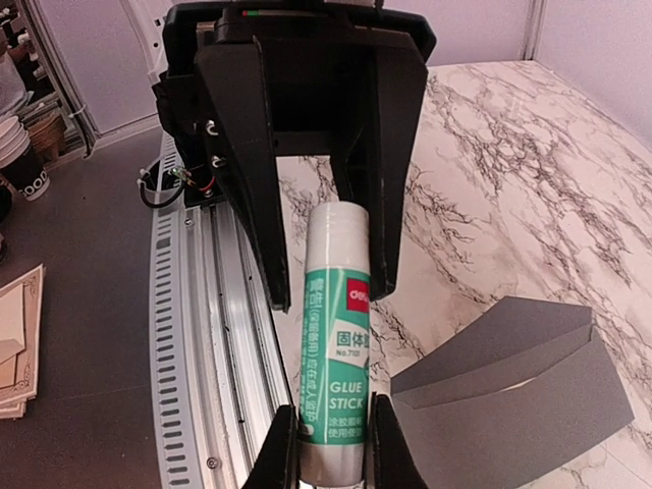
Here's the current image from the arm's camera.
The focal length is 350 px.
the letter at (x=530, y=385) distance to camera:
10 inches
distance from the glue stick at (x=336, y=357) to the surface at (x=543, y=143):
21 inches
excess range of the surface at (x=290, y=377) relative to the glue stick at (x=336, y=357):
8 inches
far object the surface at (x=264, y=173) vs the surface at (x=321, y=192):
the surface at (x=321, y=192)
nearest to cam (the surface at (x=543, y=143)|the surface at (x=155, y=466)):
the surface at (x=155, y=466)
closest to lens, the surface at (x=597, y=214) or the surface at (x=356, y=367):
the surface at (x=356, y=367)
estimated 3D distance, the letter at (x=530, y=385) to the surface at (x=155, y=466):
13 inches
